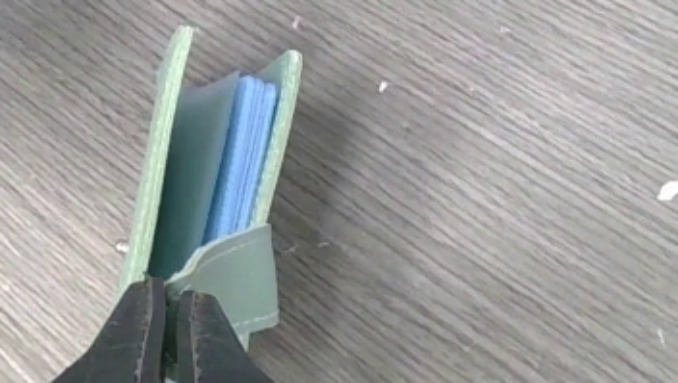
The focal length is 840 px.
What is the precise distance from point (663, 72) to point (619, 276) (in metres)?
0.06

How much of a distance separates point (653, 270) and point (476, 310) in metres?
0.04

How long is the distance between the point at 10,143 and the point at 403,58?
13.6cm

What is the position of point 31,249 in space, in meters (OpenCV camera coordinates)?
(-0.104, 0.019, 0.269)

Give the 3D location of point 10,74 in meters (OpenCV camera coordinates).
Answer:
(-0.116, -0.042, 0.282)

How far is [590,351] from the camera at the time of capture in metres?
0.23

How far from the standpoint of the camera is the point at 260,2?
0.870 feet

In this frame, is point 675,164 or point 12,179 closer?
point 675,164

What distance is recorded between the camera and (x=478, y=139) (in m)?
0.24

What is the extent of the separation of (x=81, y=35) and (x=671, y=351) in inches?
7.93

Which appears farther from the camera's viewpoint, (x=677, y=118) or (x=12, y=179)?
(x=12, y=179)

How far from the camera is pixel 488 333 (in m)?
0.23

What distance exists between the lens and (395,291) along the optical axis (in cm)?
24.2

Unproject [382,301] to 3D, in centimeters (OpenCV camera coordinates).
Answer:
(1.1, 3.1, 24.2)

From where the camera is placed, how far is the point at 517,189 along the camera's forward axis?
24.0 centimetres

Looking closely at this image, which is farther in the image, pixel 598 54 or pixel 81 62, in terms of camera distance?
pixel 81 62

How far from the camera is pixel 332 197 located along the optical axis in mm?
250

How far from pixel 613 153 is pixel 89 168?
15.7cm

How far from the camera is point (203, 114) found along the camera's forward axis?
0.19 m

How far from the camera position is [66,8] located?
0.921ft

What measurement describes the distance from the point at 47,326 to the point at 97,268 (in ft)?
0.09
